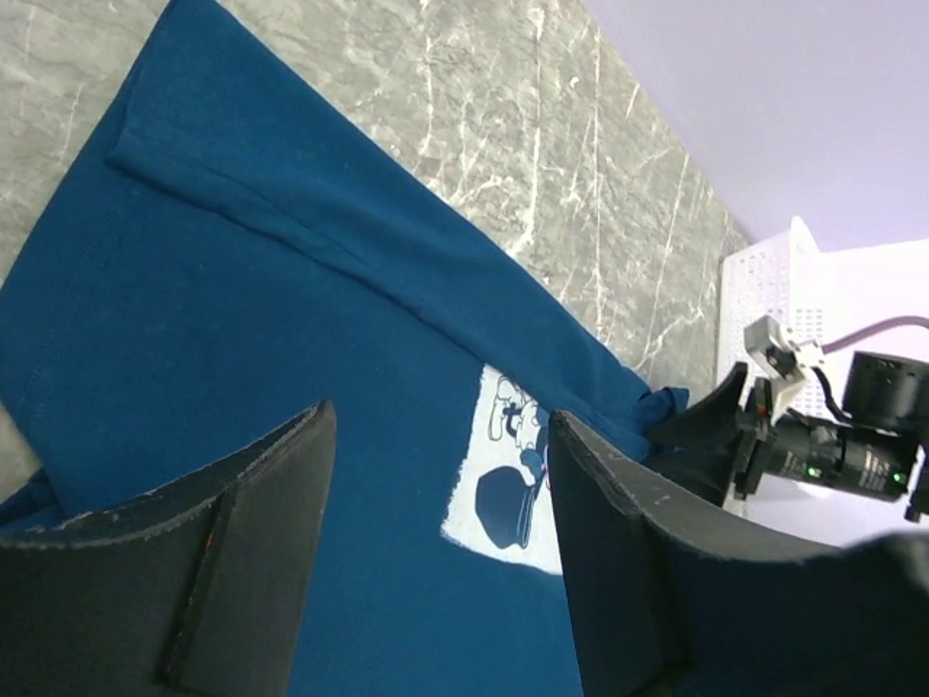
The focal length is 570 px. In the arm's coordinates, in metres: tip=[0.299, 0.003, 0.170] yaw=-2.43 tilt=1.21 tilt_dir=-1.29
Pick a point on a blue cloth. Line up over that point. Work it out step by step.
Blue cloth: at (234, 265)
Going straight down, the gripper lands at: (193, 420)
Gap right in the image ≈ 0.013 m
Gap up in the image ≈ 0.075 m
Image right, in the arm's axes = (cos(yaw), sin(yaw)) = (cos(-2.43), sin(-2.43)) = (-0.757, -0.653)
Image up, in the arm's axes = (-sin(yaw), cos(yaw)) = (0.653, -0.757)
Move = gap right × image right + gap up × image up = 0.013 × (-0.757, -0.653) + 0.075 × (0.653, -0.757) = (0.039, -0.065) m
New position = tip + move = (0.299, 0.003) + (0.039, -0.065) = (0.338, -0.062) m
Distance to move = √(0.039² + (-0.065)²) = 0.076 m
Lined up before the move (within 0.02 m)? 0.076 ≥ 0.02, so no
